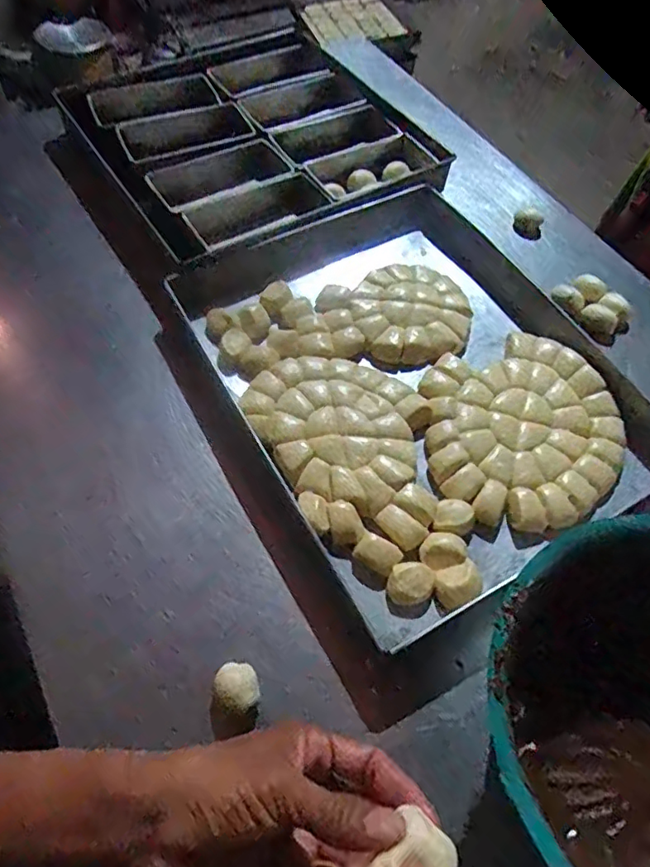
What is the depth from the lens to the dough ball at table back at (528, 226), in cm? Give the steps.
Opposite edges: (529, 208), (529, 240)
Physical span parallel to the image plane ≈ 4.9 cm
Span in pixels = 240 - 208 = 32 px
Focal length ≈ 570 px
Distance from the camera = focal length · physical span / span in pixels = 570 · 4.9 / 32 = 87.3 cm
